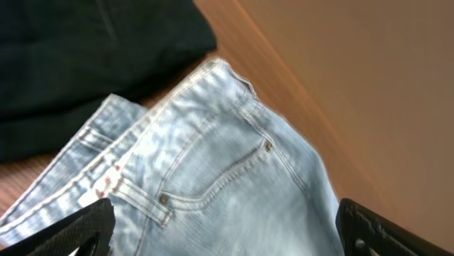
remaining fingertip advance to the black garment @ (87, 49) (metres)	0.114
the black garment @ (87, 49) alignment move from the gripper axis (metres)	left: 0.107 / up: 0.049
